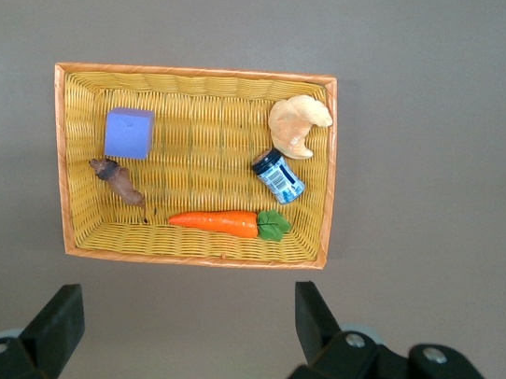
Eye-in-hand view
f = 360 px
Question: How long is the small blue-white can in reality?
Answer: 8.2 cm

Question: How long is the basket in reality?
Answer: 39.8 cm

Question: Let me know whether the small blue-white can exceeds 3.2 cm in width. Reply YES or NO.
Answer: YES

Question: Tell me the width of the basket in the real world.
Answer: 28.3 cm

